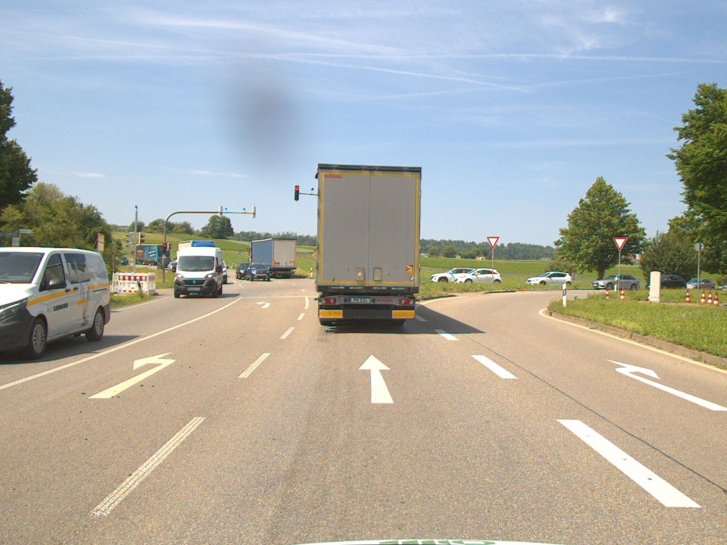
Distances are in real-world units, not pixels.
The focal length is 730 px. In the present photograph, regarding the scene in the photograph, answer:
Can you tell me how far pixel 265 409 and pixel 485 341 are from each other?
30.1 feet

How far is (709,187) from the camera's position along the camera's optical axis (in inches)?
1400

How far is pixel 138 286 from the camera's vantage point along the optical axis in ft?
134

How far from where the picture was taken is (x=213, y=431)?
6972mm

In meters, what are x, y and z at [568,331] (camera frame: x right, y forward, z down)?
(5.50, 19.48, 1.50)

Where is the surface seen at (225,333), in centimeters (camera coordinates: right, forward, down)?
(-329, 1767, 137)

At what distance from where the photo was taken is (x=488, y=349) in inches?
586

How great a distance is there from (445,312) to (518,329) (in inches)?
311

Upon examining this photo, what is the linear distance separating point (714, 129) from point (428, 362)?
2416 centimetres

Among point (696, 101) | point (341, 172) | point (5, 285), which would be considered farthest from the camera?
point (696, 101)

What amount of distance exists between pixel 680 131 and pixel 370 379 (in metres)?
27.4

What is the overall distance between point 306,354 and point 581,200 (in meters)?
67.2

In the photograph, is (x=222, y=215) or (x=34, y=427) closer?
(x=34, y=427)

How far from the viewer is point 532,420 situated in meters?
7.68

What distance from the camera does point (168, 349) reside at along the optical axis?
14.0 m

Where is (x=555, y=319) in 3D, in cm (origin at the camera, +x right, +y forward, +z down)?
(659, 2489, 153)

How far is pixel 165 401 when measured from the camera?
865 cm

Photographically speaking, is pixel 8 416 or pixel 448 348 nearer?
pixel 8 416

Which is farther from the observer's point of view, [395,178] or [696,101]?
[696,101]

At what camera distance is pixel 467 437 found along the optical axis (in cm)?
683

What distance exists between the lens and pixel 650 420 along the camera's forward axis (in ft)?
25.6

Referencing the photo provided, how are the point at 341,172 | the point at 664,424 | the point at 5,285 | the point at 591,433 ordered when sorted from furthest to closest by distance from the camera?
the point at 341,172, the point at 5,285, the point at 664,424, the point at 591,433

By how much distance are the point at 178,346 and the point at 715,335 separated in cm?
1085
